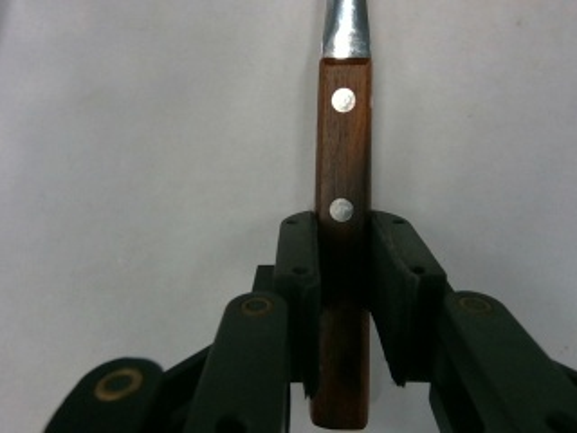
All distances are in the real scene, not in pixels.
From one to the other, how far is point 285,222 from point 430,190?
0.135 ft

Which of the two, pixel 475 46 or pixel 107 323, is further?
pixel 107 323

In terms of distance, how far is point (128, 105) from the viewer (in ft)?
0.364

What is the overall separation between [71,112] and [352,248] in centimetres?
8.7

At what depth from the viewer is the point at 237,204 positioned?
0.365 ft

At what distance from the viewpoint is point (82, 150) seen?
11.4 centimetres

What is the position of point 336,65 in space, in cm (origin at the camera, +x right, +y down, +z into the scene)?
(1.1, -3.5, 9.1)

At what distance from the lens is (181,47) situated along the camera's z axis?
10.7 cm

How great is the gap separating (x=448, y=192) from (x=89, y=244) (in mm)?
104

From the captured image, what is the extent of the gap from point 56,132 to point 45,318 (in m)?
0.056

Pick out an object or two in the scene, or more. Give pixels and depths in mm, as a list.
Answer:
- handle [343,271]: 93 mm

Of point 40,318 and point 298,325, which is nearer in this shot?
point 298,325

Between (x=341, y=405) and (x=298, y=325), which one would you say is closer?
(x=298, y=325)

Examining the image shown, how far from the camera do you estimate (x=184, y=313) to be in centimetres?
11.7

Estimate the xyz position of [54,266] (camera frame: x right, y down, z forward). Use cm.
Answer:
(-6.9, 1.5, 11.9)

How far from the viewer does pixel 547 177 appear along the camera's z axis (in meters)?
0.101

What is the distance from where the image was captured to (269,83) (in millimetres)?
106

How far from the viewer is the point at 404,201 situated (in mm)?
106
